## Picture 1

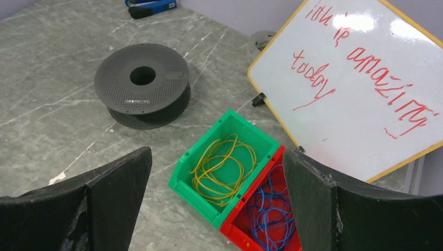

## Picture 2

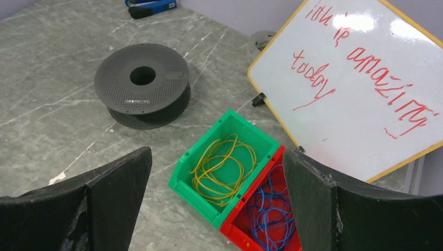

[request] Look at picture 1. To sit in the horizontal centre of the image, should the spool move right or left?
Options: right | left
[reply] right
